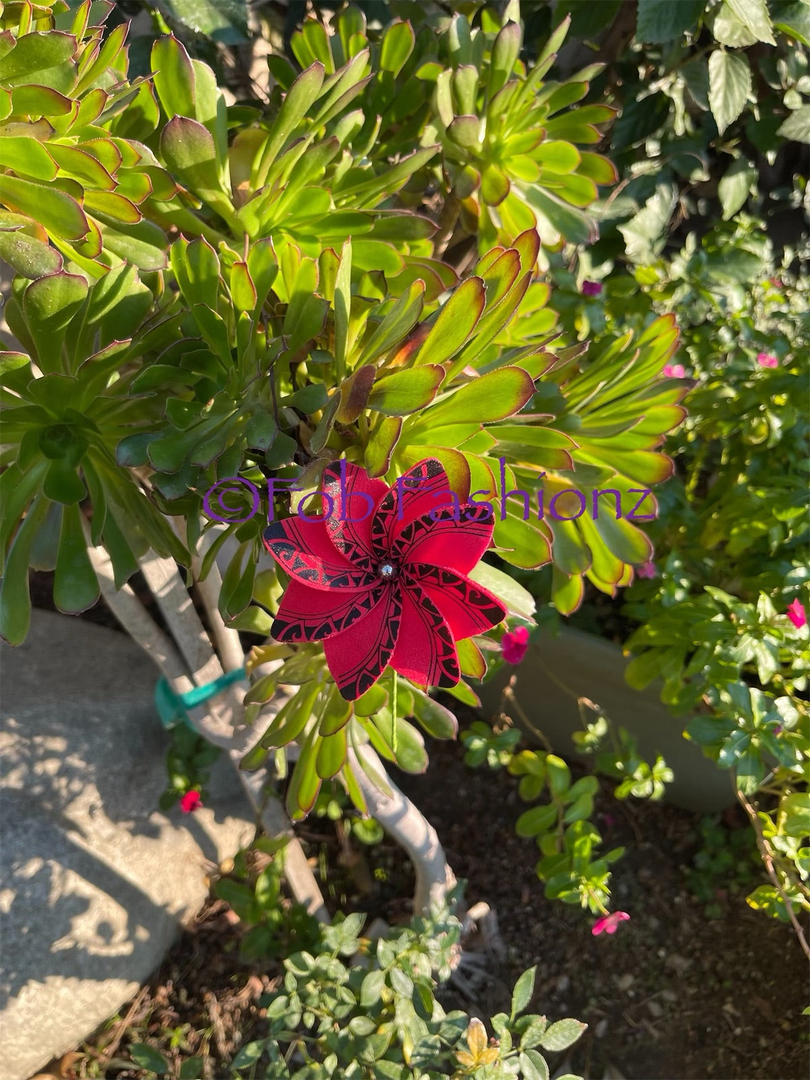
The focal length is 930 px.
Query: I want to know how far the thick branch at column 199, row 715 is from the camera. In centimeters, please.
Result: 50.1 centimeters
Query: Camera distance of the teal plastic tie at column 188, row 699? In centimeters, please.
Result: 48.5 centimeters
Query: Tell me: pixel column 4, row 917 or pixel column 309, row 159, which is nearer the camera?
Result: pixel column 309, row 159
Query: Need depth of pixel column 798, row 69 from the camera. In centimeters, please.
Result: 63.0 centimeters
